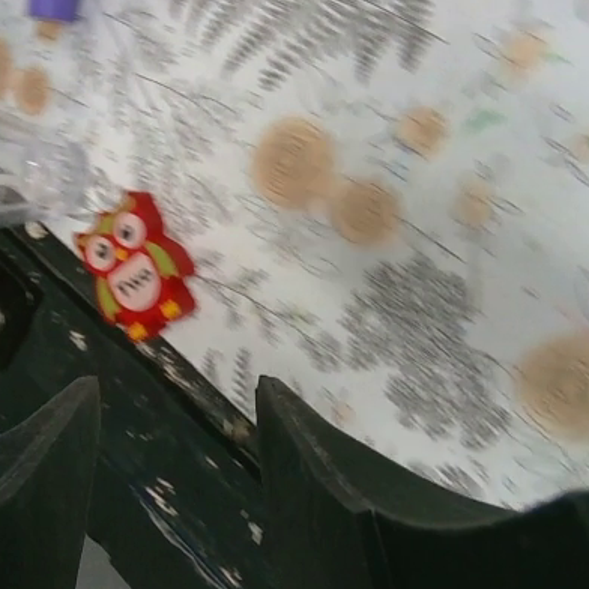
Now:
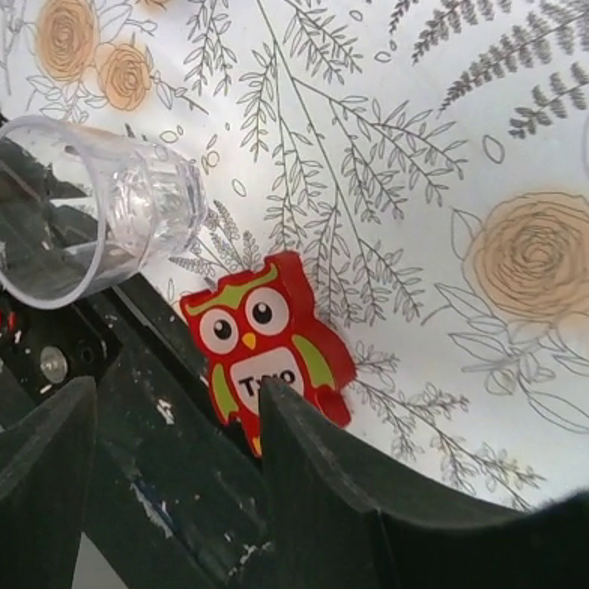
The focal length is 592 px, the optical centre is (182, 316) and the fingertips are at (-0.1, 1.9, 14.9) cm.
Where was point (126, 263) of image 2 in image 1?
[24, 204]
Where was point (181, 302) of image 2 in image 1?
[75, 241]
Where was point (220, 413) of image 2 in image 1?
[106, 317]
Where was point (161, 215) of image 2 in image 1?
[55, 176]
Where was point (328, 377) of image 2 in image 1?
[174, 271]
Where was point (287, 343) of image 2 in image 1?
[144, 250]
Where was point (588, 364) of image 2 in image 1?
[328, 229]
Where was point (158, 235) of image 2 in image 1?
[54, 190]
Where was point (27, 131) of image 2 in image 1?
out of view
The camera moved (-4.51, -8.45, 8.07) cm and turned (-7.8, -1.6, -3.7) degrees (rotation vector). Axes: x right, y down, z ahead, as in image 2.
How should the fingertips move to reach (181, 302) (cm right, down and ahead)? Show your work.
Same point in image 1: (75, 241)
Lens distortion: small
With the camera's turn undone = (75, 241) rotated by (7.8, 1.6, 3.7) degrees = (97, 151)
Parallax in y = 151 - 302 = -151 px
Pixels from centre = 151 - 316 = -165 px
Depth = (focal length · move down - pixels from centre · move ahead) / parallax = (592 · (-8.45) - (-165) · 8.07) / (-151) = (-5002.4 - (-1331.55)) / (-151) = -3670.85 / (-151) = 24.3 cm
Right of the camera = (x - centre x) · depth / focal length = (181 - 182) · 24.3 / 592 = 0.0 cm
Down from the camera = (y - centre y) · depth / focal length = (302 - 316) · 24.3 / 592 = -0.6 cm
From the fingertips = (right, down, depth) - fingertips = (0.0, -0.6, 24.3) - (-0.1, 1.9, 14.9) = (0.1, -2.5, 9.4) cm
If I closed now, would that point be between the fingertips? no
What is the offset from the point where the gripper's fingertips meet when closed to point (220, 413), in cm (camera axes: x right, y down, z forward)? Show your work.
Same point in image 1: (106, 317)
Lens distortion: small
With the camera's turn undone = (106, 317) rotated by (7.8, 1.6, 3.7) degrees = (125, 232)
Parallax in y = 232 - 413 = -181 px
Pixels from centre = 232 - 316 = -84 px
Depth = (focal length · move down - pixels from centre · move ahead) / parallax = (592 · (-8.45) - (-84) · 8.07) / (-181) = (-5002.4 - (-677.88)) / (-181) = -4324.52 / (-181) = 23.9 cm
Right of the camera = (x - centre x) · depth / focal length = (220 - 182) · 23.9 / 592 = 1.5 cm
Down from the camera = (y - centre y) · depth / focal length = (413 - 316) · 23.9 / 592 = 3.9 cm
From the fingertips = (right, down, depth) - fingertips = (1.5, 3.9, 23.9) - (-0.1, 1.9, 14.9) = (1.6, 2.0, 9.0) cm
If I closed now, would that point be between the fingertips? no
